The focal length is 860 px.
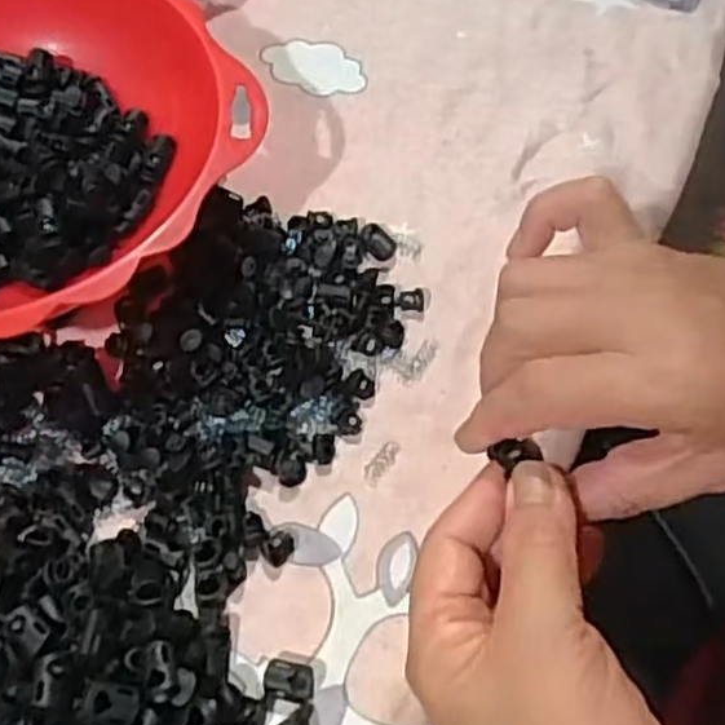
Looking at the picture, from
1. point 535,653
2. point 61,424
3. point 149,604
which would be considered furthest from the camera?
point 61,424

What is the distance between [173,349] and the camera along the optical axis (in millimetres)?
408

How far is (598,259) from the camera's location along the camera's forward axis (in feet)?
0.974

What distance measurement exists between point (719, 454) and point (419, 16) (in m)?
0.358

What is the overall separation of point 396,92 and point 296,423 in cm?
21.6

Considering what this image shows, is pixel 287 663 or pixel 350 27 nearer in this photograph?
pixel 287 663

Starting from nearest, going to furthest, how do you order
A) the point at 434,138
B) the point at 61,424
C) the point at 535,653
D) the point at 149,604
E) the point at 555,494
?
the point at 535,653, the point at 555,494, the point at 149,604, the point at 61,424, the point at 434,138

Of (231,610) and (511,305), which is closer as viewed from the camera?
(511,305)

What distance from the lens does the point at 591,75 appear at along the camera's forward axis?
51.0cm

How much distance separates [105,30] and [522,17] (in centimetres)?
25.8

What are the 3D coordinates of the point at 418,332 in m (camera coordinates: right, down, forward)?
(0.027, -0.016, 0.427)

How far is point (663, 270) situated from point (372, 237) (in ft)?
0.604

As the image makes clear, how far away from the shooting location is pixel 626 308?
0.284 metres

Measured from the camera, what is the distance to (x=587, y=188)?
0.304 meters

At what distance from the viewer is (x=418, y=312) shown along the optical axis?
43.2cm

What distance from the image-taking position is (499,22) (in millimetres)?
527

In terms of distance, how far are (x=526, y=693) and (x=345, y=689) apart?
0.121m

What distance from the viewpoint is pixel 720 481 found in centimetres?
29.6

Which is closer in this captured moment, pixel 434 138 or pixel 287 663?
pixel 287 663

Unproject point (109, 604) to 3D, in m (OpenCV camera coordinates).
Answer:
(-0.101, 0.095, 0.353)

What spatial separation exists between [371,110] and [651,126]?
160mm

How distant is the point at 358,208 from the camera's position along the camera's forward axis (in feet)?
1.502

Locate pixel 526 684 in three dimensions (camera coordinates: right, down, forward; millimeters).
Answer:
(46, 90, 260)
